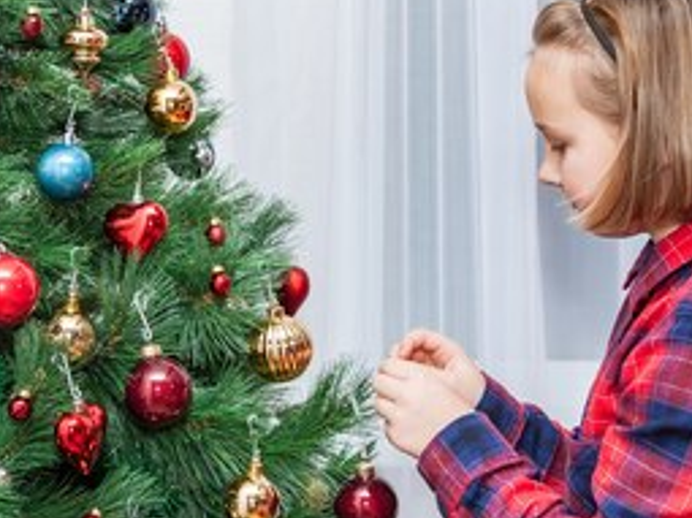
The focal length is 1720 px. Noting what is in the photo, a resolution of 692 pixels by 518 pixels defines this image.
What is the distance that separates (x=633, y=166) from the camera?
1351mm

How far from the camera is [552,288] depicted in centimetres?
242

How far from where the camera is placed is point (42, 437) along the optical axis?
1.28 m

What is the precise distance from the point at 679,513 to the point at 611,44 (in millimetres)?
384

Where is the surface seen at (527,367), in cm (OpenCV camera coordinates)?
(25, 15, 236)

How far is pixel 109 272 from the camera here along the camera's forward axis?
138 centimetres

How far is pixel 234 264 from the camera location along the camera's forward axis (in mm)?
1460

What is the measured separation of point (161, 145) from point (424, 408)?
31cm

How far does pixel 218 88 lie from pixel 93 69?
944 millimetres

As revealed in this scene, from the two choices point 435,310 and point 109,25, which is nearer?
point 109,25

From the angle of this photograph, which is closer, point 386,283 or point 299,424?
point 299,424

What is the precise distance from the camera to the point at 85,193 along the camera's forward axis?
1396 mm

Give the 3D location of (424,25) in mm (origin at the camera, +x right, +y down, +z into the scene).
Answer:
(109, -322, 2378)

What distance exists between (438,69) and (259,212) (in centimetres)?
82

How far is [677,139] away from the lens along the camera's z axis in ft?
4.41

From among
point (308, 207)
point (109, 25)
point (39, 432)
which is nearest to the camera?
point (39, 432)

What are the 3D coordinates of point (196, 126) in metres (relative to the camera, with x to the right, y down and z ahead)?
(-0.14, -0.12, 1.58)

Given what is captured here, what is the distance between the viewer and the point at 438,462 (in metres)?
1.37

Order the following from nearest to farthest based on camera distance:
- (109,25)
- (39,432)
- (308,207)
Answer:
(39,432), (109,25), (308,207)

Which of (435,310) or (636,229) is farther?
(435,310)

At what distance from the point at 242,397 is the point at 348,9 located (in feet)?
3.33

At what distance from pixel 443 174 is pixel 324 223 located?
182mm

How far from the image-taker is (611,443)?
129cm
